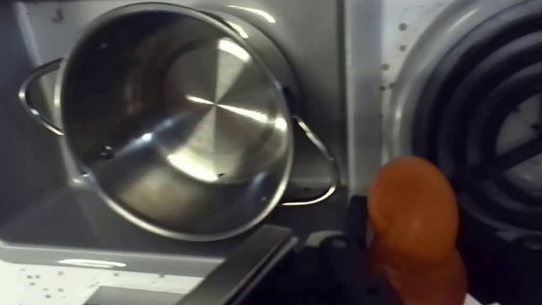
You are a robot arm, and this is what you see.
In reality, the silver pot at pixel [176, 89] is 13.4cm wide.
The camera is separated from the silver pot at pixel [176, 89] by 27.5cm.
